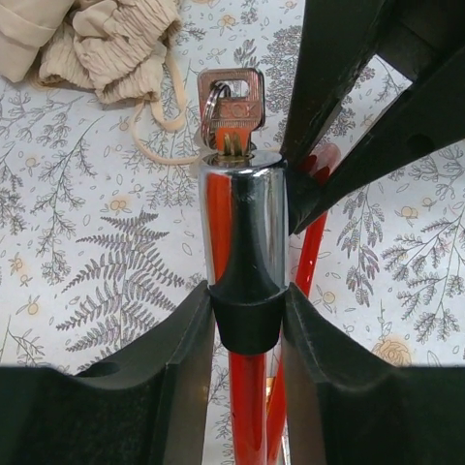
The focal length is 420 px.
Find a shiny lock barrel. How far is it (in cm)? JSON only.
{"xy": [243, 201], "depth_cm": 10.9}
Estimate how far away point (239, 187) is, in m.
0.108
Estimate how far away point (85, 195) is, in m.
0.363
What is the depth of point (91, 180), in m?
0.367
